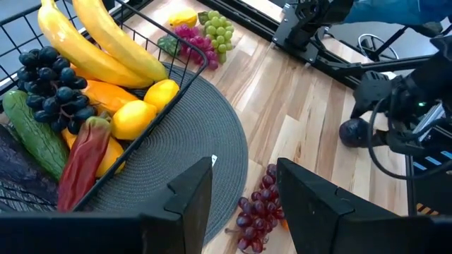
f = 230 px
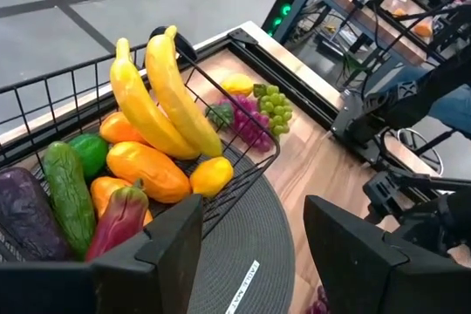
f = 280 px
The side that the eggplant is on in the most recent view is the left.
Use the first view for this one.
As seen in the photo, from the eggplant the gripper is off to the right.
